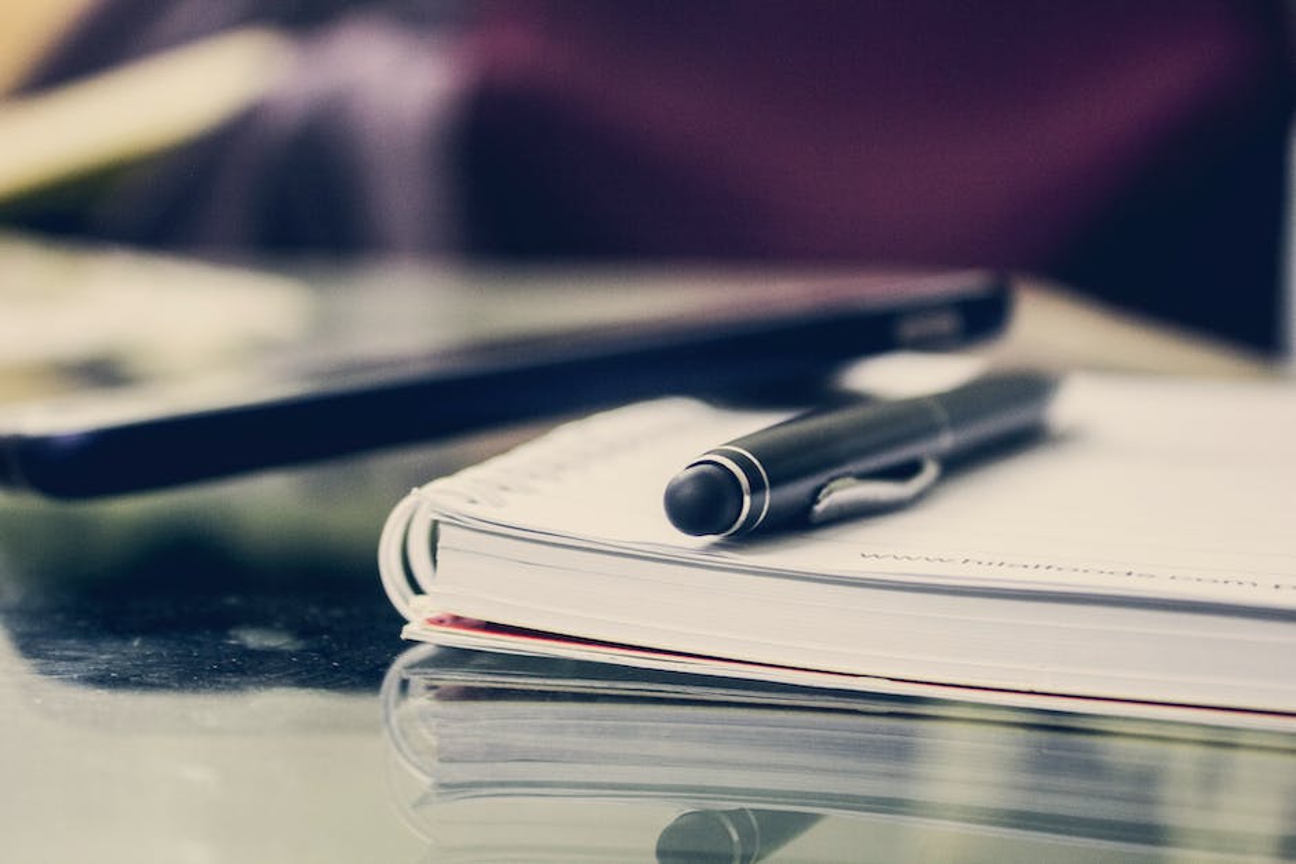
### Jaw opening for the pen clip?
0.2 inches

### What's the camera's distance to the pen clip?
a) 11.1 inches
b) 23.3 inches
a) 11.1 inches

